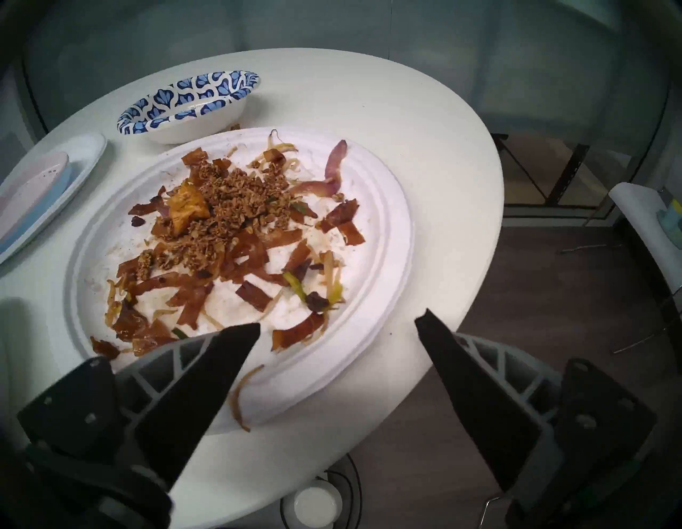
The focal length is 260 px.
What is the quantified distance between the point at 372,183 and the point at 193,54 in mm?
873

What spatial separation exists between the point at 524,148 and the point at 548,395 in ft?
6.405

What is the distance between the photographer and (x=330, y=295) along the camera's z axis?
149 mm

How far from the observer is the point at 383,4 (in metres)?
0.580

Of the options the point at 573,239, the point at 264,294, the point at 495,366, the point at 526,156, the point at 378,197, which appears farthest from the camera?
the point at 526,156

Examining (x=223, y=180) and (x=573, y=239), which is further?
(x=573, y=239)

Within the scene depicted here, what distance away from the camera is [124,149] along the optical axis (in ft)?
0.962

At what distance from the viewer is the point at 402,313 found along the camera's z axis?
0.146 m

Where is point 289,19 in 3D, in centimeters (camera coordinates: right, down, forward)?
(-13.2, -65.5, 61.4)

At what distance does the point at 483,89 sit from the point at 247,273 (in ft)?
3.217

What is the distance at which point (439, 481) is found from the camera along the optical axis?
0.617 m

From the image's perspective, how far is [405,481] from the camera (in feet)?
2.056

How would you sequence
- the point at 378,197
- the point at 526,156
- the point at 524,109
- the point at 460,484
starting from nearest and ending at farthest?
1. the point at 378,197
2. the point at 460,484
3. the point at 524,109
4. the point at 526,156

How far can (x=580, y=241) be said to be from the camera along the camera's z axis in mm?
1123

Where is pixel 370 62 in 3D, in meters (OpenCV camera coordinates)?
(0.064, -0.380, 0.465)

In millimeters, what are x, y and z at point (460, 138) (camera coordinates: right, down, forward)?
(134, -131, 269)

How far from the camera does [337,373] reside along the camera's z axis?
0.364 ft

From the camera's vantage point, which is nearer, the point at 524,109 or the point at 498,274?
the point at 524,109

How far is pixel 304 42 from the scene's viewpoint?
0.665 metres

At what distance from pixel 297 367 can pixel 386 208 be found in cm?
10.9

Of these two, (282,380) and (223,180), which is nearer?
(282,380)

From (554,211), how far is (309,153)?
4.863 feet

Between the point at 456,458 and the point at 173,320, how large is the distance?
0.859 m
